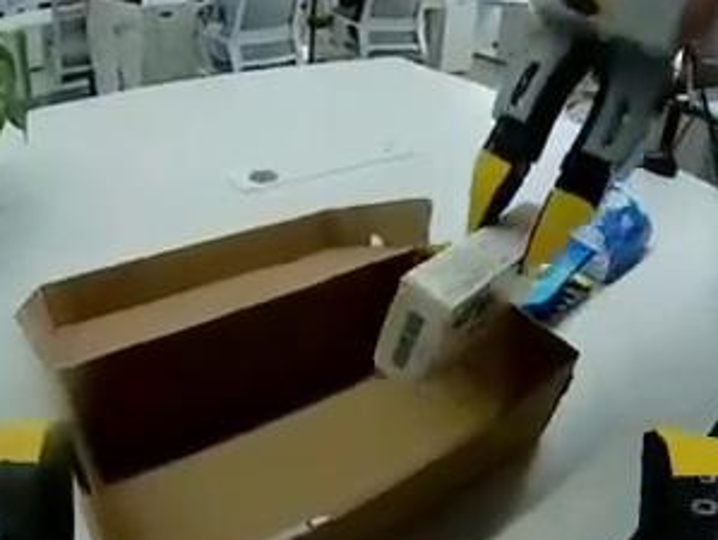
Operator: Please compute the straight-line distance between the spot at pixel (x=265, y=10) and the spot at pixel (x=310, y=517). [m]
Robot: 2.773 m
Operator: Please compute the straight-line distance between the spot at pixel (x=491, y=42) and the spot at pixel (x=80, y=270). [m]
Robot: 4.926 m
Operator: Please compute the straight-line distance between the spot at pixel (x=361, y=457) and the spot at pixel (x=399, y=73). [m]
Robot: 1.089 m
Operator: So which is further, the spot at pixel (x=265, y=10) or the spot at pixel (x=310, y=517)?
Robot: the spot at pixel (x=265, y=10)
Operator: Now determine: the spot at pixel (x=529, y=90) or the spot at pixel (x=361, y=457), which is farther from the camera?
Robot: the spot at pixel (x=361, y=457)
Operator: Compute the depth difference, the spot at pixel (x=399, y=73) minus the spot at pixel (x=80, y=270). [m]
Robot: 0.734 m
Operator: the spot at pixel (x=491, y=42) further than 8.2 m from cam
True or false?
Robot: false
